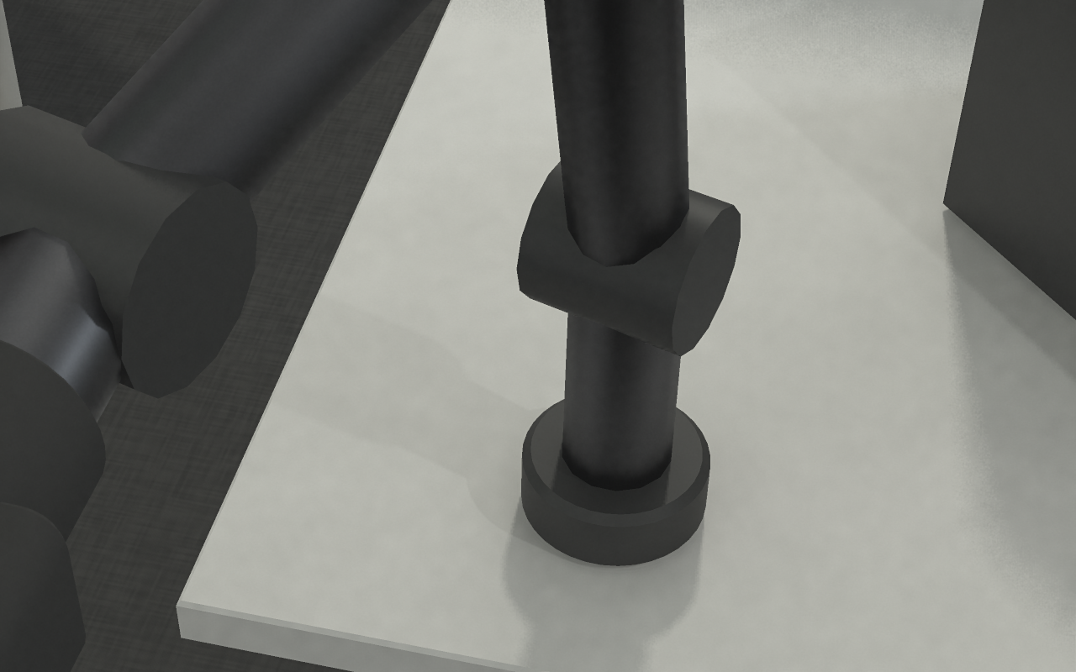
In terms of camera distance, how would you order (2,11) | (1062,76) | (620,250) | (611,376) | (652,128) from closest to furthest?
(652,128) < (620,250) < (611,376) < (1062,76) < (2,11)

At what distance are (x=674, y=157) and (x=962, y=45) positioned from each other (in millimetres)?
511

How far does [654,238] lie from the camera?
0.824 metres

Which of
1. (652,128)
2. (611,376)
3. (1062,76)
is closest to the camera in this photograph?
(652,128)

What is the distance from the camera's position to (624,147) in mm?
776

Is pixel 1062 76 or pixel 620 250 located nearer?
pixel 620 250

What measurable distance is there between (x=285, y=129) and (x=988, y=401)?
527 mm

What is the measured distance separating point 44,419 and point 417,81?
70.7 cm

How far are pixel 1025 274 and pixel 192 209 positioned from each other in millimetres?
624

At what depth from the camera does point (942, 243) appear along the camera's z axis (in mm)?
1116

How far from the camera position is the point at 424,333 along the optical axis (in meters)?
1.056

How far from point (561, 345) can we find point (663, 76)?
0.316 m

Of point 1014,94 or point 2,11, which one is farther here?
point 2,11

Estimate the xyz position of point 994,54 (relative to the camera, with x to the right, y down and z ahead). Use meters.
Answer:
(0.234, -0.144, 1.052)

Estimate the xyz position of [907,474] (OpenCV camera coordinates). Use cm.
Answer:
(17.8, 6.7, 99.1)

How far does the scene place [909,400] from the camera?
1.028m

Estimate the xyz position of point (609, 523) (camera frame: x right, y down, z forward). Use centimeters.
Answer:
(3.2, 8.4, 92.2)

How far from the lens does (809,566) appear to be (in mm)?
948

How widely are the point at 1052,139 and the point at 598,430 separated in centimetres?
30.0

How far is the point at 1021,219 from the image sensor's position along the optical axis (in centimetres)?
107.9

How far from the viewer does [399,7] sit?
613 millimetres

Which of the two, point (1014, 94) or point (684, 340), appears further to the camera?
point (1014, 94)

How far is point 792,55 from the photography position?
48.81 inches
